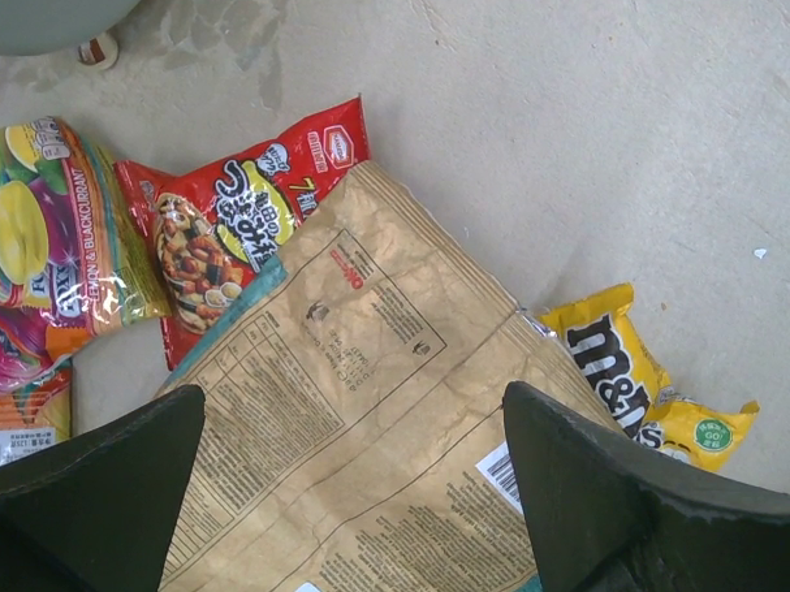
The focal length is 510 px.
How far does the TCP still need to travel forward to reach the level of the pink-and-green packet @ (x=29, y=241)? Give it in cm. 11.6
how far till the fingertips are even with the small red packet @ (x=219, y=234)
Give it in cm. 11.2
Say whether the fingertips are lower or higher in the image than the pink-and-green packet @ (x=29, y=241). lower
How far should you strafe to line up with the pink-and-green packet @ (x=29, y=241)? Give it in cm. left 16.9
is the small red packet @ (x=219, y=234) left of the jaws yes
